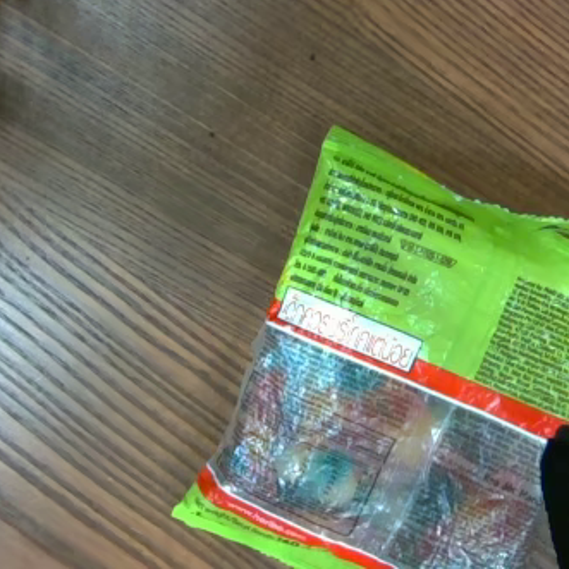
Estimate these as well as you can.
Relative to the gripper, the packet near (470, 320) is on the right.
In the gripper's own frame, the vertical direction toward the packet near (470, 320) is down.
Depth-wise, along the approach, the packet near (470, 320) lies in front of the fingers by 0.089 m.
